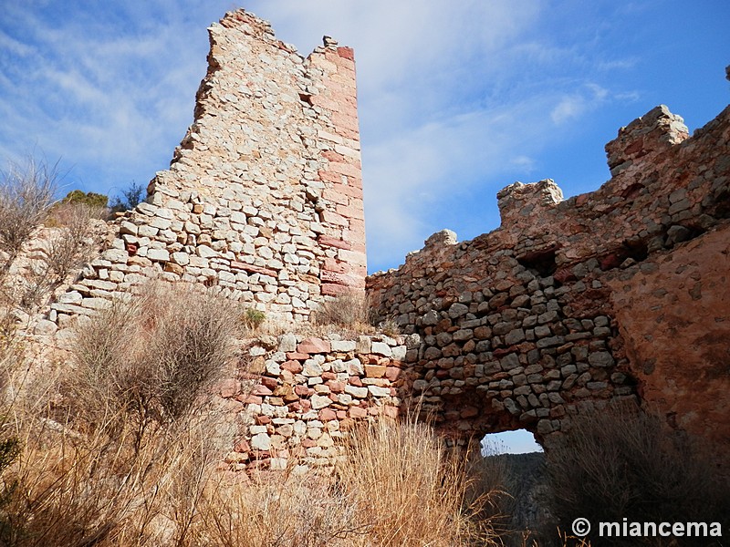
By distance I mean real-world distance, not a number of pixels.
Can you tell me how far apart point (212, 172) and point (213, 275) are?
71.5 inches

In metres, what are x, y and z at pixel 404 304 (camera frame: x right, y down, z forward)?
(0.61, 0.49, 7.59)

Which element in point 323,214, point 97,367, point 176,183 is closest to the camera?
point 97,367

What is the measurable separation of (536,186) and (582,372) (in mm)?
2649

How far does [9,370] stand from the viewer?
3.94m

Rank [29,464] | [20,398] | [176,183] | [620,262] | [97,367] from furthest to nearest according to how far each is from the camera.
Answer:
[176,183], [620,262], [97,367], [20,398], [29,464]

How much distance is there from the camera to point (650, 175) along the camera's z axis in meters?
5.65

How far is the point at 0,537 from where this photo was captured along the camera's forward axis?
88.7 inches

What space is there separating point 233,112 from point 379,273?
3.84 meters

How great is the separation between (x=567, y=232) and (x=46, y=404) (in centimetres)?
588

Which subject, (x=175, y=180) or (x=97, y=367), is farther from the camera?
(x=175, y=180)

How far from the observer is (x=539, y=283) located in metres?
6.14

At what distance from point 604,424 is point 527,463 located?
6.49m

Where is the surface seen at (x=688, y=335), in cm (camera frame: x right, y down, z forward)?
(314, 61, 475)

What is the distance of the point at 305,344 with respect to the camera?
6.14 metres

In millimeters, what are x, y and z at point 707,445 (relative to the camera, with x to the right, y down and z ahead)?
(3074, 1543, 4395)

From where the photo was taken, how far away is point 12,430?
3.09 m

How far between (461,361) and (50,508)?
475 cm

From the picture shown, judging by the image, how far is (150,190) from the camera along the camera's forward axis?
7.39 meters

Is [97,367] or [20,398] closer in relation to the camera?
[20,398]

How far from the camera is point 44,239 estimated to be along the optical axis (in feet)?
22.7

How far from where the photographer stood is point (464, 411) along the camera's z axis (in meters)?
6.18

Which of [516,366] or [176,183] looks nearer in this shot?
[516,366]
